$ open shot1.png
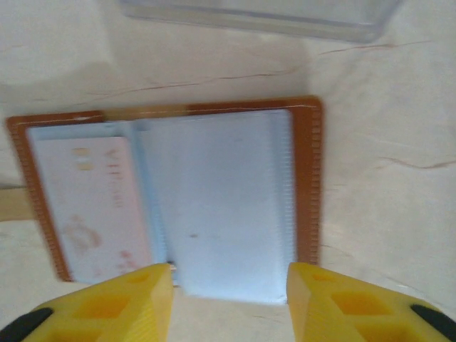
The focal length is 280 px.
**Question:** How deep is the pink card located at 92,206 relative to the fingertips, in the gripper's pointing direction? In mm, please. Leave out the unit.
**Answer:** 55

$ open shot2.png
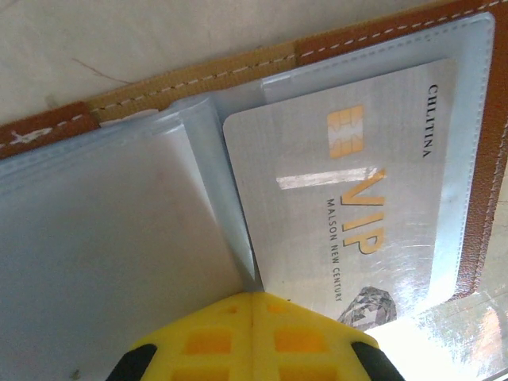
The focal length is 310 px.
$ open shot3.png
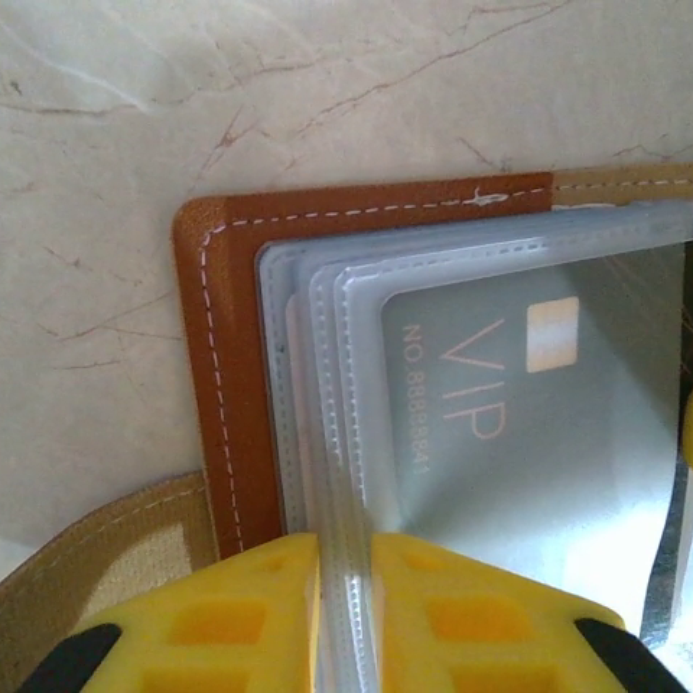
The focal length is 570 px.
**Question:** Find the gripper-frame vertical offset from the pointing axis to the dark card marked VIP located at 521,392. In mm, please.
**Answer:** 26 up

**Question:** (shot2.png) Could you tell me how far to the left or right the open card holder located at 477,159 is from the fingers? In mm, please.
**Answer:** 64 right

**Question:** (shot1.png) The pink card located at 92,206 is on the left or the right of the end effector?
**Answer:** left

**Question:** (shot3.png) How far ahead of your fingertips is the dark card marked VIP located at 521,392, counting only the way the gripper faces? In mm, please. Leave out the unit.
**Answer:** 11

